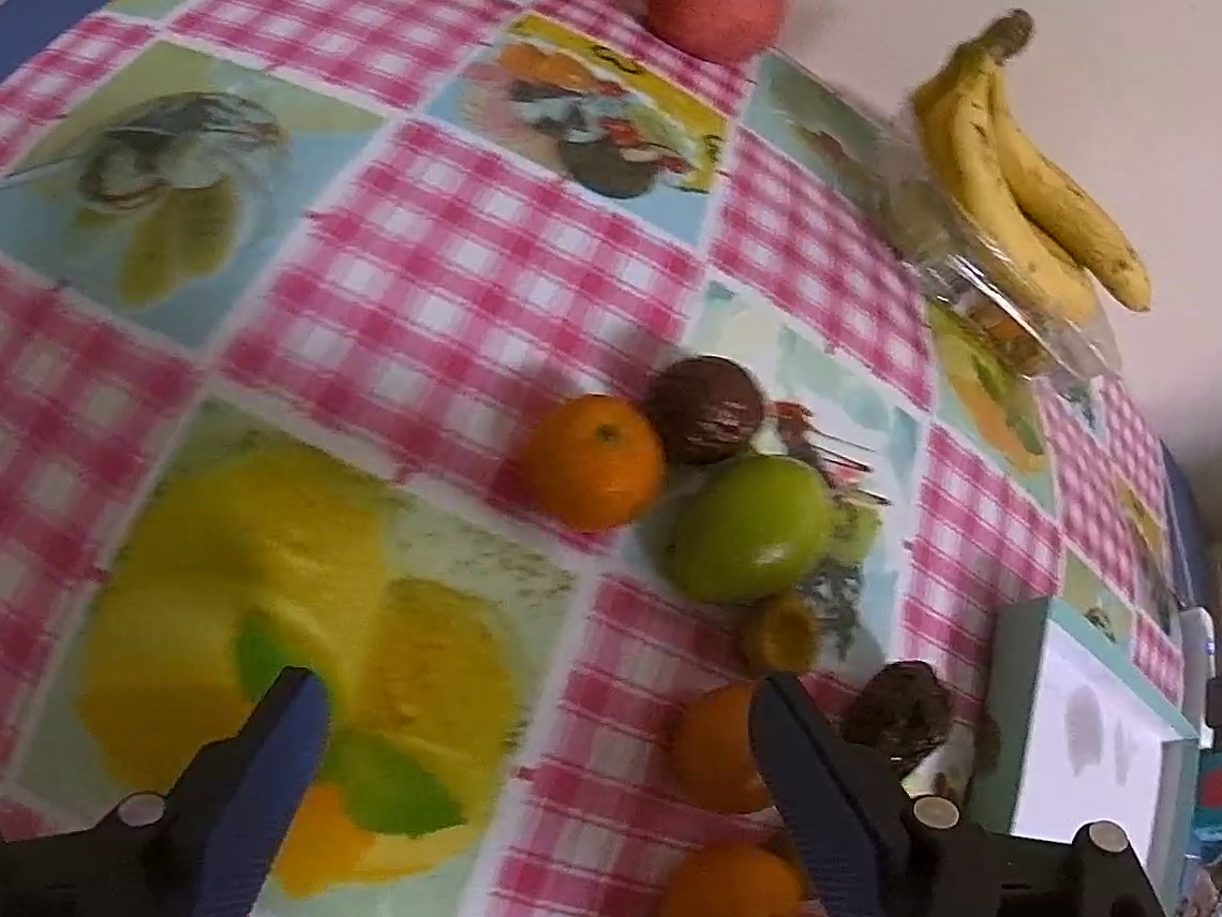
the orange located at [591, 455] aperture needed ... 36 mm
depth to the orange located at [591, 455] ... 166 mm
